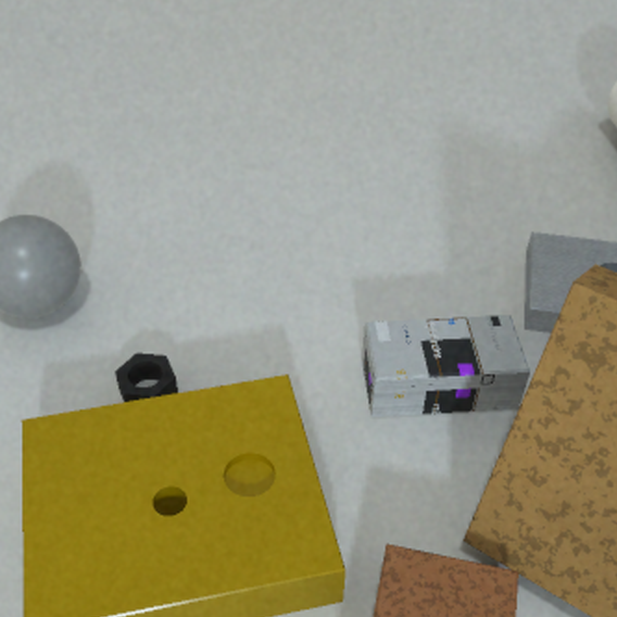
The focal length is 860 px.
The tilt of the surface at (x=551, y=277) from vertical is 90°.
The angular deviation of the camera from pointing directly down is 45°.
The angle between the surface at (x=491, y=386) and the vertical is 0°.
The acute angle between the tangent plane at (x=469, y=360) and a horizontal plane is 0°.
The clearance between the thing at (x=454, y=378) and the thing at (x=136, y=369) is 7 cm.
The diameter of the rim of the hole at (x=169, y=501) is 1 cm.
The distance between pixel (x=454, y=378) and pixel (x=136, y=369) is 11 cm.
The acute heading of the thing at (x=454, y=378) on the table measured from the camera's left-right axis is 5°.
